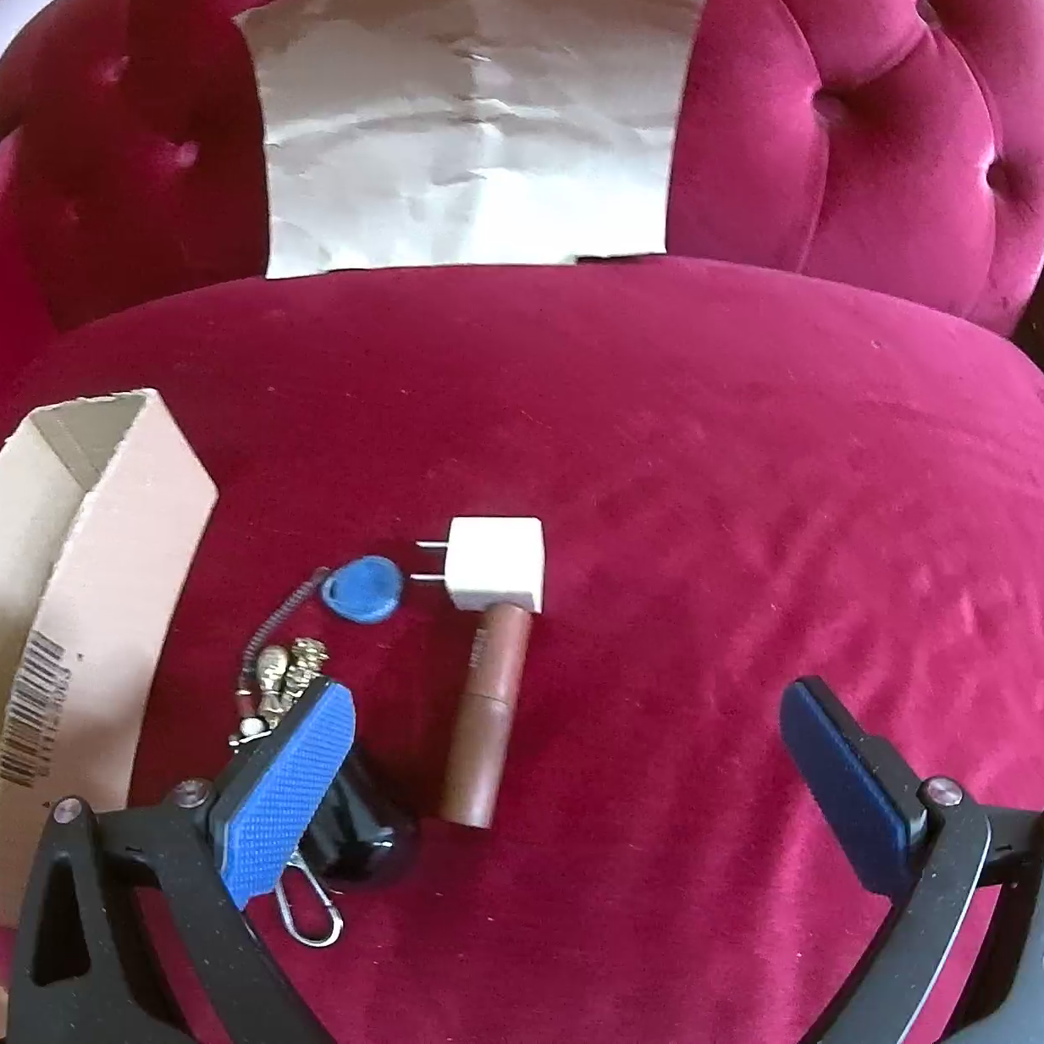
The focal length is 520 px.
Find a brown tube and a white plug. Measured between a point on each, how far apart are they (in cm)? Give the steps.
Brown tube: at (478, 748), depth ≈ 14.7 cm
White plug: at (493, 556), depth ≈ 16.9 cm
Difference across the image ≈ 5.7 cm
Depth difference = 16.9 - 14.7 = 2.2 cm
Total distance = √(difference across the image² + depth difference²) = √(5.7² + 2.2²) = 6.1 cm
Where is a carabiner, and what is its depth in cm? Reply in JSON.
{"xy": [337, 927], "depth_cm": 11.9}
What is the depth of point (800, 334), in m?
0.283
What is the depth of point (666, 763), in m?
0.157
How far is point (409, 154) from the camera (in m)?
0.289
